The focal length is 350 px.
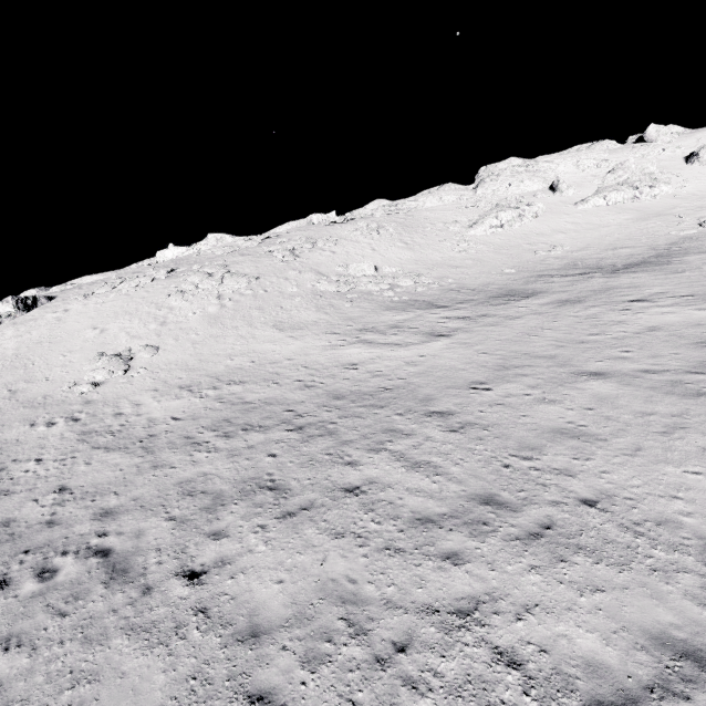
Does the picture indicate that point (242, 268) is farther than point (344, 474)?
Yes

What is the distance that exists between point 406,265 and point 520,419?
88.0 ft

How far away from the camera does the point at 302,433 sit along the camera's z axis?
42.9 feet

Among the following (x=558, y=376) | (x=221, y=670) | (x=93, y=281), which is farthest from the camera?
(x=93, y=281)

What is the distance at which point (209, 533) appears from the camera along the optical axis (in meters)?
9.15

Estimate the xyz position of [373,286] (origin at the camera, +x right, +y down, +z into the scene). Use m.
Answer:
(1.77, -5.81, 30.62)

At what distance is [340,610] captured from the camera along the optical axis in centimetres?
678

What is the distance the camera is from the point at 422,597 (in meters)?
6.80

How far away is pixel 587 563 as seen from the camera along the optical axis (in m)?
7.02

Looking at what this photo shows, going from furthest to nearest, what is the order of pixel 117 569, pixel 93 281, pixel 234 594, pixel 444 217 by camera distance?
1. pixel 444 217
2. pixel 93 281
3. pixel 117 569
4. pixel 234 594

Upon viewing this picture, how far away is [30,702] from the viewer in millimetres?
6109

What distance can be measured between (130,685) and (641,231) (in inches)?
1971

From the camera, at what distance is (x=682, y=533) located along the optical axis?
740cm

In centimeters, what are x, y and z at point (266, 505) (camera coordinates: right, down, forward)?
(-241, 421, 981)

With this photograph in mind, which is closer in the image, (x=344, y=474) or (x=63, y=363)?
(x=344, y=474)

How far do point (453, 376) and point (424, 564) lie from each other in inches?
356

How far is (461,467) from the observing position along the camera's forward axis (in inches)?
396

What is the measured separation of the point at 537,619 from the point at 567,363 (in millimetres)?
11240

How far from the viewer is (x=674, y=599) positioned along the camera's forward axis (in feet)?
20.6

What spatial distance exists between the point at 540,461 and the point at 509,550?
3221 millimetres

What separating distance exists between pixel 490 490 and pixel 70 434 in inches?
713

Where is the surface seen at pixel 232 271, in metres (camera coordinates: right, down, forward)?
(-11.53, -7.83, 33.99)

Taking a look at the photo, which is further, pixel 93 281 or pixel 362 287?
pixel 93 281
